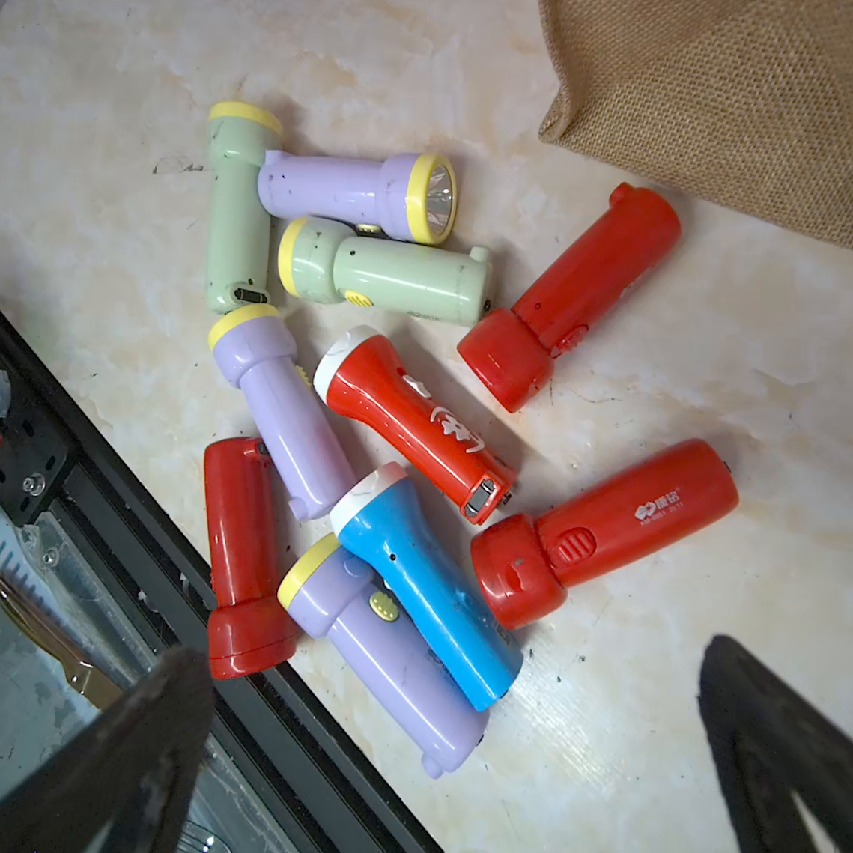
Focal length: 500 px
Query: Operator question: is the blue flashlight at column 380, row 523 to the gripper's left in this view? (yes/no)
Result: yes
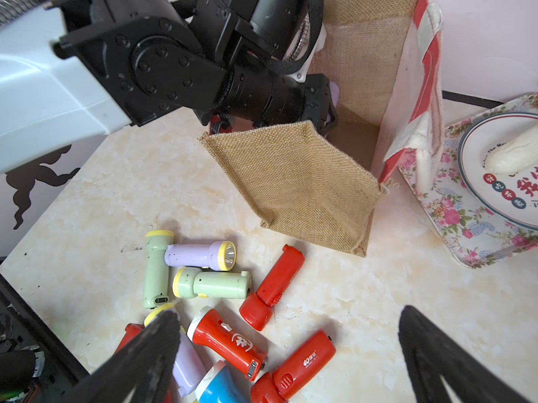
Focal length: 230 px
Query: Operator question: is the floral tray at column 482, row 238 to the gripper's left in this view? (yes/no)
Result: no
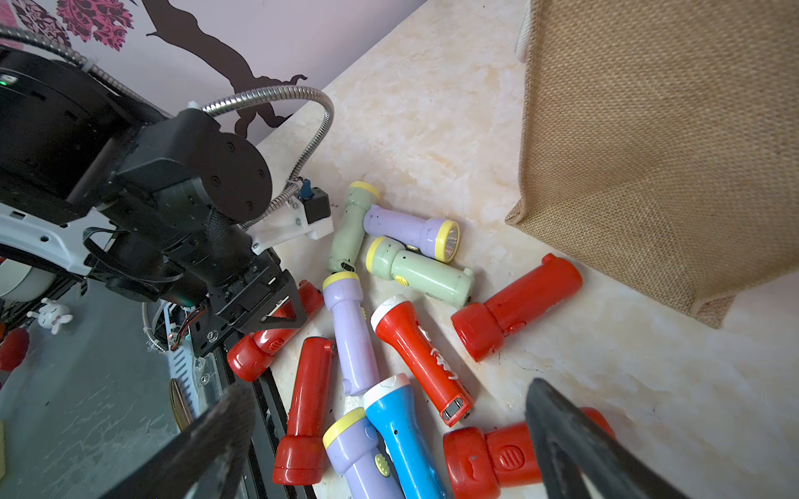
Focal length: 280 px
Query: Operator question: is the lilac flashlight at column 434, row 234 to the gripper's left in this view? (yes/no)
Result: no
